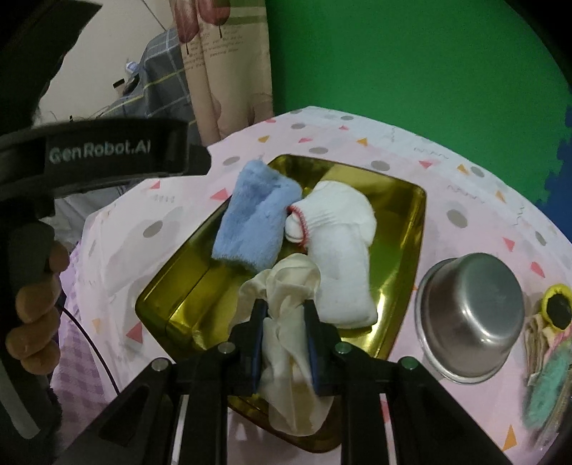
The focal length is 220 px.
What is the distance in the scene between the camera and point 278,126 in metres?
0.440

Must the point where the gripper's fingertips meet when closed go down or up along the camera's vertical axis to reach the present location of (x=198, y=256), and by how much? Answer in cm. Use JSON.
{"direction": "up", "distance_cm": 2.8}

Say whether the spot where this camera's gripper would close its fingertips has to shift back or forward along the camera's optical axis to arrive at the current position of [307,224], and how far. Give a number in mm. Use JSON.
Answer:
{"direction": "forward", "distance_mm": 67}

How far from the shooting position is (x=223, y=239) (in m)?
0.192

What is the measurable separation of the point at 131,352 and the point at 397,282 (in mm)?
265

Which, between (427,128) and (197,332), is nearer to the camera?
(197,332)

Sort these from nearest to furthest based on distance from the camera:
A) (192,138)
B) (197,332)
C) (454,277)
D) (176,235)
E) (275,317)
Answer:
(275,317) < (454,277) < (197,332) < (176,235) < (192,138)

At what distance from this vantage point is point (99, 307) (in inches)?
7.90

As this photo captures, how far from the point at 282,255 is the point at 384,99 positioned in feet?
1.437

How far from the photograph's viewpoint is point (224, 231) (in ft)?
0.640

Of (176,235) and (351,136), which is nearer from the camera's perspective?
(176,235)

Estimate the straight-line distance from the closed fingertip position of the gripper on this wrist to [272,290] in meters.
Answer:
0.023

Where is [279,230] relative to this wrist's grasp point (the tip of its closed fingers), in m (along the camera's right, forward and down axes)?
(-0.003, 0.070, -0.052)

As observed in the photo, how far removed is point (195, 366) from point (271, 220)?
5.83 inches

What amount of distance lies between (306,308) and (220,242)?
115 mm

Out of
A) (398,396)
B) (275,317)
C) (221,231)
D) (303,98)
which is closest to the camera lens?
(398,396)

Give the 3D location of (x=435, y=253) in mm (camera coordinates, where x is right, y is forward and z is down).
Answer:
(160, 188, 7)

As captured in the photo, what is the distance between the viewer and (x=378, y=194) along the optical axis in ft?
0.715

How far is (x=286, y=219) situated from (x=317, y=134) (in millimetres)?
266

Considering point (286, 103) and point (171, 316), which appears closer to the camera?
point (171, 316)

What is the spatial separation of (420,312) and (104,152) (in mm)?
218

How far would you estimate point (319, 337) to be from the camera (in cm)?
8.5

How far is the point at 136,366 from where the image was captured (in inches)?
6.08

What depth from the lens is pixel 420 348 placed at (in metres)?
0.137

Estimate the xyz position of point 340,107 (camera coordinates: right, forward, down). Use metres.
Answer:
(0.151, 0.475, -0.365)

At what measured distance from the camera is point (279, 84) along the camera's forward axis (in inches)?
22.62

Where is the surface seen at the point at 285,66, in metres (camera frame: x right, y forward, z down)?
(0.011, 0.505, -0.554)
